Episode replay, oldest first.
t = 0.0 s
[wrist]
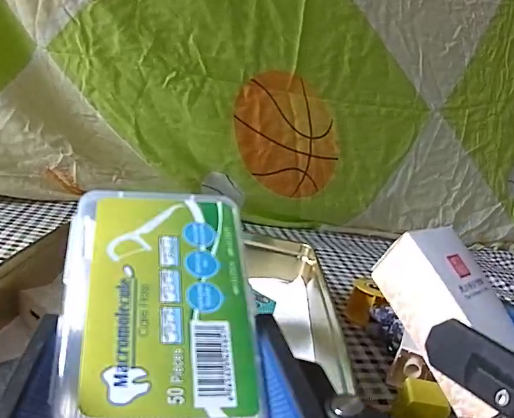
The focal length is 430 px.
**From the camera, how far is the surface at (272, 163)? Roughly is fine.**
~55 cm

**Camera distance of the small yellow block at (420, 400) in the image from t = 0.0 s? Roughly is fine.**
~21 cm

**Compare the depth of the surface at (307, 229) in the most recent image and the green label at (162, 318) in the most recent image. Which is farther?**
the surface at (307, 229) in the most recent image

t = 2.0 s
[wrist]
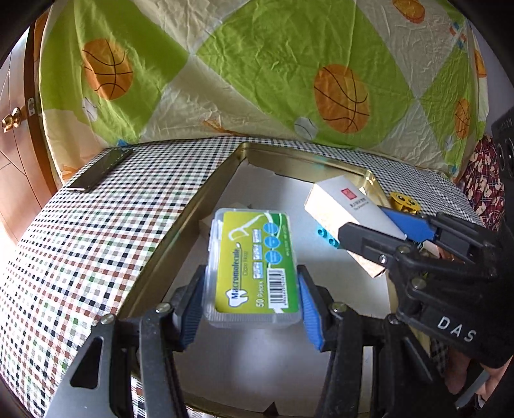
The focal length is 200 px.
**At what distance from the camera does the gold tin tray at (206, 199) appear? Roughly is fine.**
~19 cm

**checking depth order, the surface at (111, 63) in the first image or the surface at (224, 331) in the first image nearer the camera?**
the surface at (224, 331) in the first image

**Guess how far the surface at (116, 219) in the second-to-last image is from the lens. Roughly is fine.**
~12 cm

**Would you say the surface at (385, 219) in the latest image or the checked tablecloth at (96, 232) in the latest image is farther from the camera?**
the checked tablecloth at (96, 232) in the latest image

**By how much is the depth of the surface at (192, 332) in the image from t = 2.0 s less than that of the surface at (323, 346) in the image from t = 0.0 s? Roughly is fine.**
18 cm

